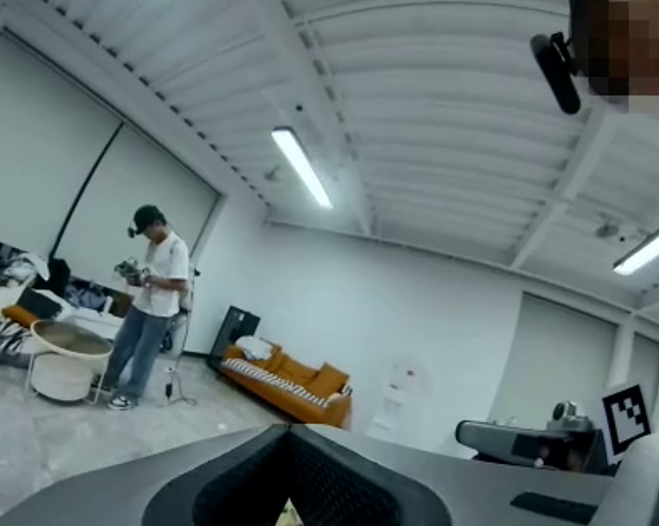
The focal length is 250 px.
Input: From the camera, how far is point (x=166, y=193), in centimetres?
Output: ~288.0 cm
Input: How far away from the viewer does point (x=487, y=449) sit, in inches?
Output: ~7.0 in
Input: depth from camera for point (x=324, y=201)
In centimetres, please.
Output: ~286.9 cm
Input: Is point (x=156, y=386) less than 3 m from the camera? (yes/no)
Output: Yes
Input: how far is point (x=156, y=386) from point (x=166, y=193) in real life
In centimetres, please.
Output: ~240.5 cm
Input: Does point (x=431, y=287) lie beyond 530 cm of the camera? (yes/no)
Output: No
